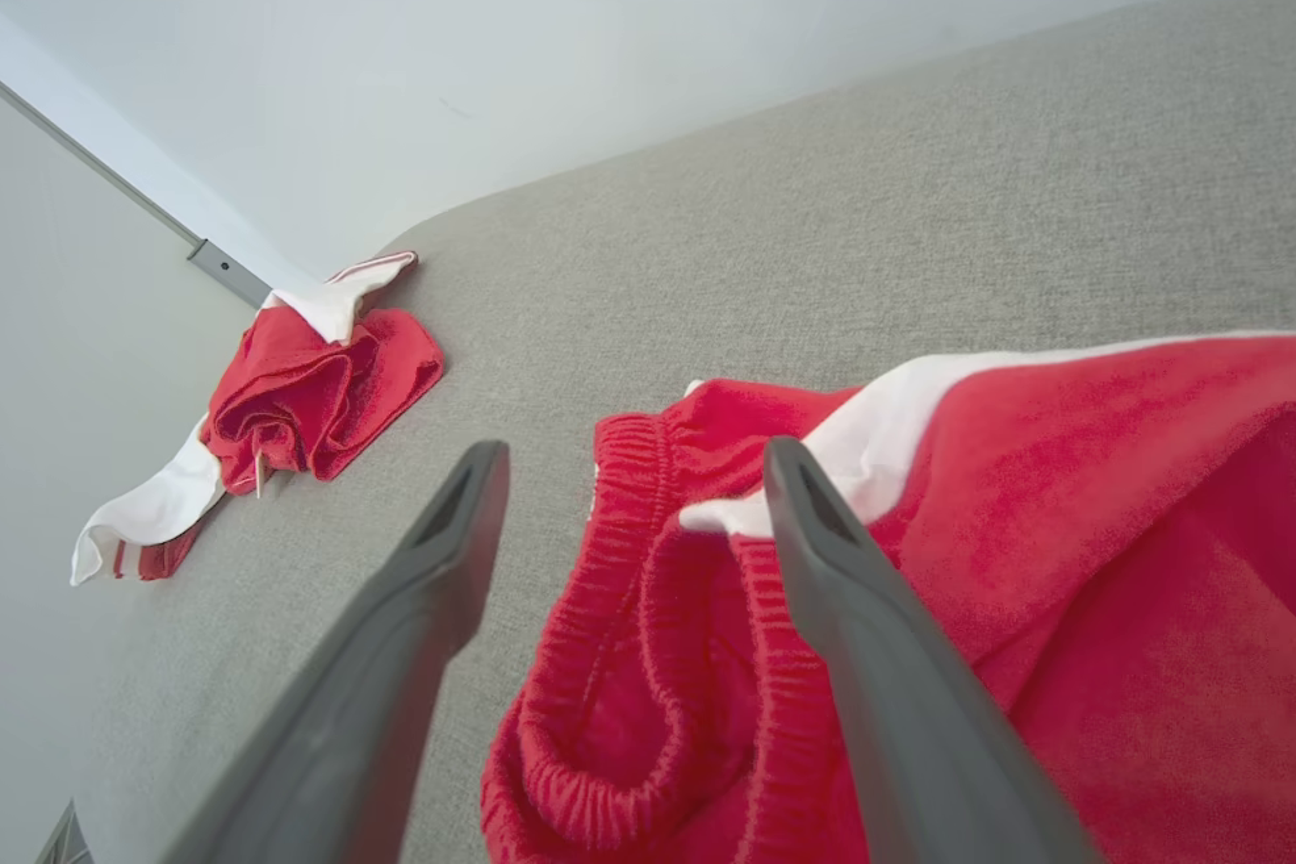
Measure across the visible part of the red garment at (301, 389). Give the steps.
Real size ≈ 14.6 cm
Edge pixels: (221, 464), (390, 308)
Size in the image = sqrt((390 - 221)^2 + (464 - 308)^2) = 230 px
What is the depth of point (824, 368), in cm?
20.1
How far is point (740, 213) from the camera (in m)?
0.28
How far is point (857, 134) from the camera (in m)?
0.27
